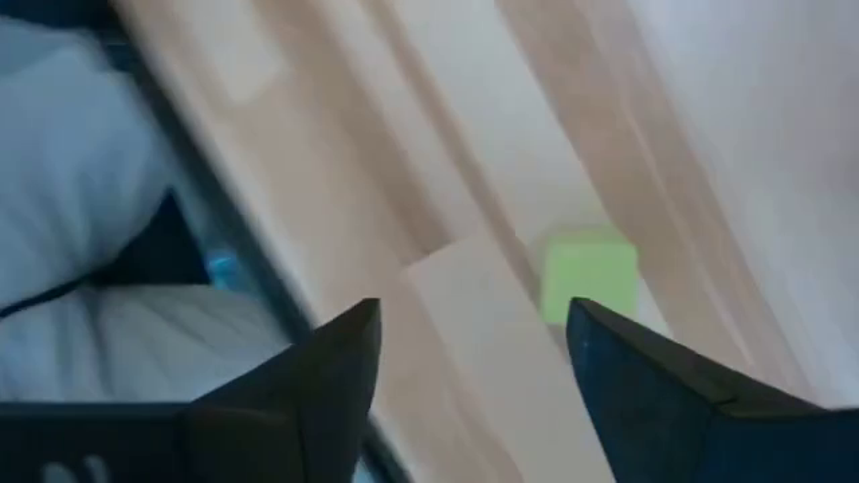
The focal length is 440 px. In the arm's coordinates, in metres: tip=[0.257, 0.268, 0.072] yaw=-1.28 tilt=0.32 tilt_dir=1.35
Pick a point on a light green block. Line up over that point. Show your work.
Light green block: pixel (592, 256)
Spot straight below the gripper: (511, 250)
Error right in the picture ≈ 0.031 m
Error up in the picture ≈ 0.001 m
Picture right, in the arm's axes = (cos(yaw), sin(yaw)) = (cos(-1.28), sin(-1.28)) = (0.287, -0.958)
Picture up, in the arm's axes = (-sin(yaw), cos(yaw)) = (0.958, 0.287)
Move = error right × picture right + error up × picture up = 0.031 × (0.287, -0.958) + 0.001 × (0.958, 0.287) = (0.010, -0.029) m
Target = tip + move = (0.257, 0.268) + (0.010, -0.029) = (0.267, 0.239) m
Length of the move = √(0.010² + (-0.029)²) = 0.031 m
Already lined up (within 0.02 m)? 0.031 ≥ 0.02, so no
